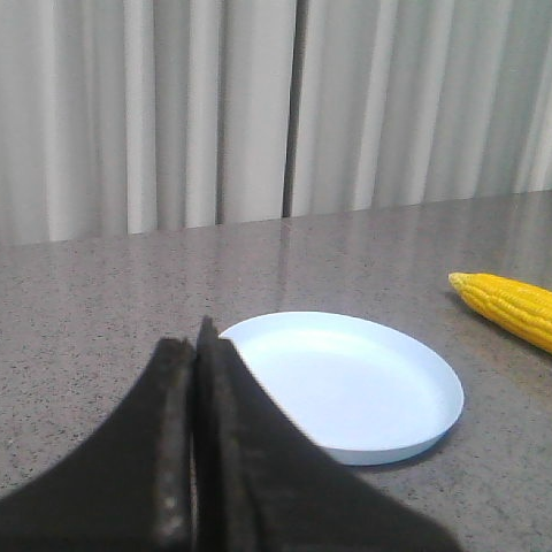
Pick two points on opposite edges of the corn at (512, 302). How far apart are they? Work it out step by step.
Real size ~ 4.4 cm
Edge pixels: (501, 326), (523, 283)
Size in pixels = sqrt((523 - 501)**2 + (326 - 283)**2) = 48 px
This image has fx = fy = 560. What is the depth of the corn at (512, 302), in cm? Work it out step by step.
Distance from the camera = focal length * real size / size in pixels = 560 * 4.4 / 48 = 51.3 cm
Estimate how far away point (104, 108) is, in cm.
74.4
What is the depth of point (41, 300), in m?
0.577
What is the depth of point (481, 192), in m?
1.024
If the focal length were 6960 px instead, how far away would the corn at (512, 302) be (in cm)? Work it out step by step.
Distance from the camera = focal length * real size / size in pixels = 6960 * 4.4 / 48 = 638.0 cm
